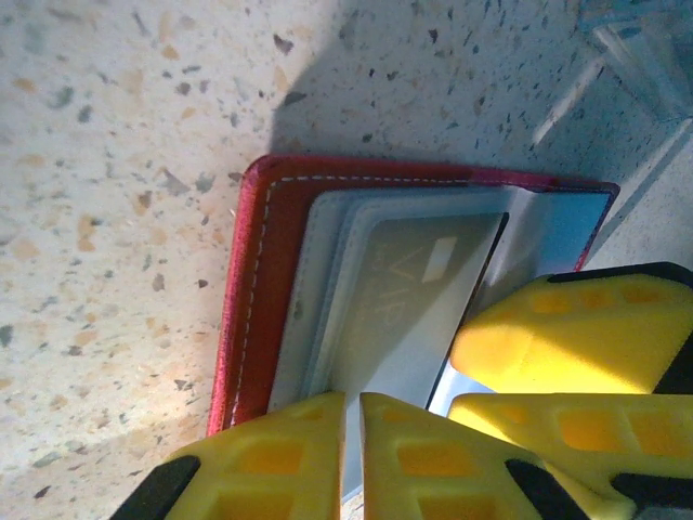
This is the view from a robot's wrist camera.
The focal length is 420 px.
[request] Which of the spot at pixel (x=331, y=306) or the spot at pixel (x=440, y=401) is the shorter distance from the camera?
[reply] spot at pixel (x=331, y=306)
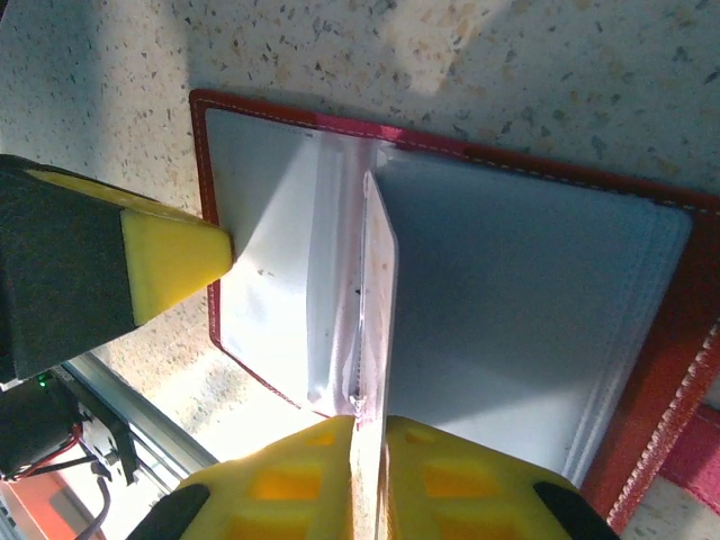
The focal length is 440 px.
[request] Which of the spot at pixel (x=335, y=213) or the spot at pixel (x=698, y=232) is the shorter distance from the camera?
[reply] spot at pixel (x=698, y=232)
